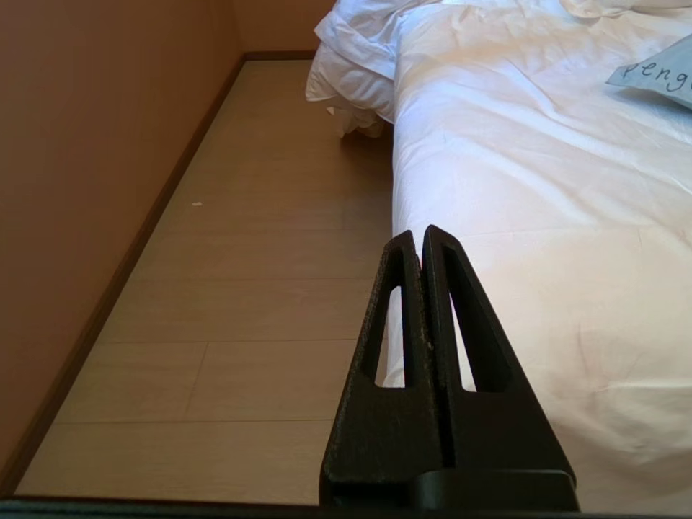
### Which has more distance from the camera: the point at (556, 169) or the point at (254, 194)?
Looks like the point at (254, 194).

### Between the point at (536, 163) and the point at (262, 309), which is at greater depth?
The point at (262, 309) is farther.

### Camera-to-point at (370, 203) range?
About 143.3 centimeters from the camera.

